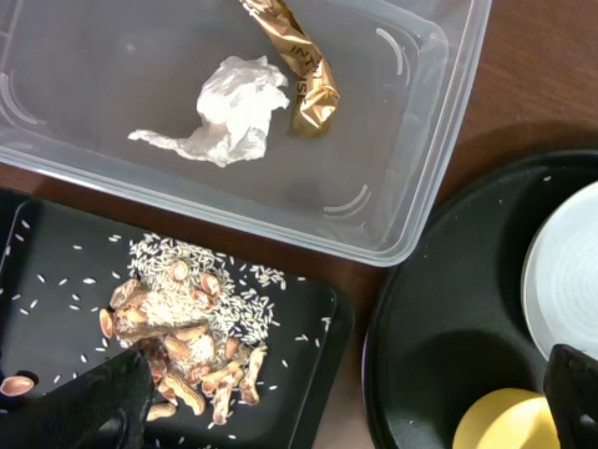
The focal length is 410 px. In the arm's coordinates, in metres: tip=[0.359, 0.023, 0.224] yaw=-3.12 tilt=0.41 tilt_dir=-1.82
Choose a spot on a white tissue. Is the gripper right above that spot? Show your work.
White tissue: pixel (242, 95)
Going straight down, the gripper lands at: (316, 249)
Gap right in the picture ≈ -0.052 m
Gap up in the picture ≈ 0.107 m
Picture right, in the arm's axes = (cos(yaw), sin(yaw)) = (cos(-3.12), sin(-3.12)) = (-1.000, -0.022)
Picture up, in the arm's axes = (-sin(yaw), cos(yaw)) = (0.022, -1.000)
Move = gap right × picture right + gap up × picture up = -0.052 × (-1.000, -0.022) + 0.107 × (0.022, -1.000) = (0.054, -0.106) m
New position = tip + move = (0.359, 0.023) + (0.054, -0.106) = (0.413, -0.083) m
Length of the move = √(0.054² + (-0.106)²) = 0.119 m
Lined up (within 0.02 m)? 0.119 ≥ 0.02, so no
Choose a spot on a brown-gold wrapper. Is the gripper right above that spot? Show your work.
Brown-gold wrapper: pixel (317, 89)
Going straight down, the gripper lands at: (316, 249)
Gap right in the picture ≈ -0.002 m
Gap up in the picture ≈ 0.118 m
Picture right, in the arm's axes = (cos(yaw), sin(yaw)) = (cos(-3.12), sin(-3.12)) = (-1.000, -0.022)
Picture up, in the arm's axes = (-sin(yaw), cos(yaw)) = (0.022, -1.000)
Move = gap right × picture right + gap up × picture up = -0.002 × (-1.000, -0.022) + 0.118 × (0.022, -1.000) = (0.005, -0.118) m
New position = tip + move = (0.359, 0.023) + (0.005, -0.118) = (0.364, -0.095) m
Length of the move = √(0.005² + (-0.118)²) = 0.118 m
Lined up (within 0.02 m)? 0.118 ≥ 0.02, so no
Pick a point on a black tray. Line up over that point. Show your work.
Black tray: pixel (452, 351)
Going straight down, the gripper lands at: (316, 249)
Gap right in the picture ≈ 0.118 m
Gap up in the picture ≈ -0.089 m
Picture right, in the arm's axes = (cos(yaw), sin(yaw)) = (cos(-3.12), sin(-3.12)) = (-1.000, -0.022)
Picture up, in the arm's axes = (-sin(yaw), cos(yaw)) = (0.022, -1.000)
Move = gap right × picture right + gap up × picture up = 0.118 × (-1.000, -0.022) + (-0.089) × (0.022, -1.000) = (-0.120, 0.086) m
New position = tip + move = (0.359, 0.023) + (-0.120, 0.086) = (0.239, 0.109) m
Length of the move = √((-0.120)² + 0.086²) = 0.148 m
Lined up before moving (within 0.02 m)? 0.148 ≥ 0.02, so no
